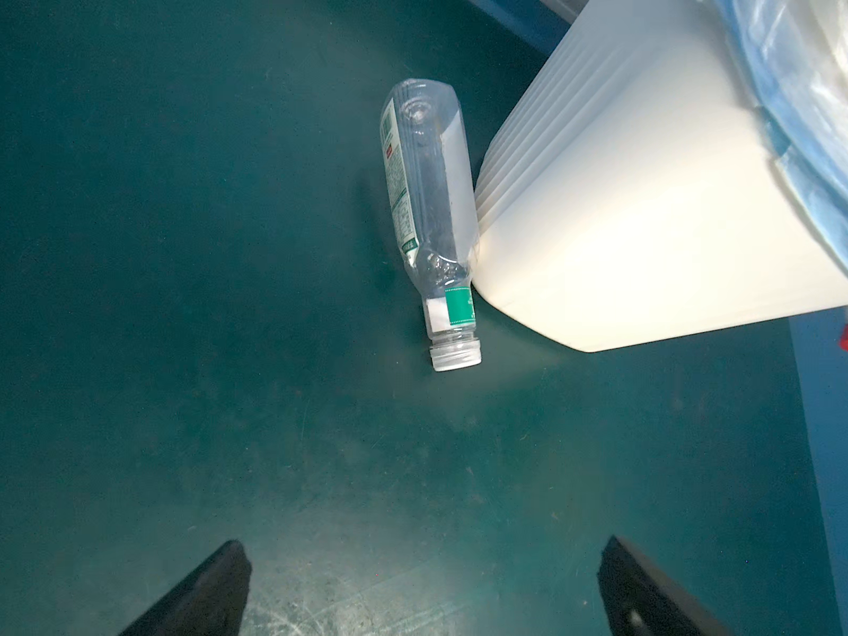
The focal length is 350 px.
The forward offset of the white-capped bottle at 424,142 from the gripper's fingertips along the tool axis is 9.5 inches.
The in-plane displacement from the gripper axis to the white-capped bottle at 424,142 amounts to 0.2 inches right and 3.9 inches up.
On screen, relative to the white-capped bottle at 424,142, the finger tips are lower.
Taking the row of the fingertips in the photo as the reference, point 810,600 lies below it.
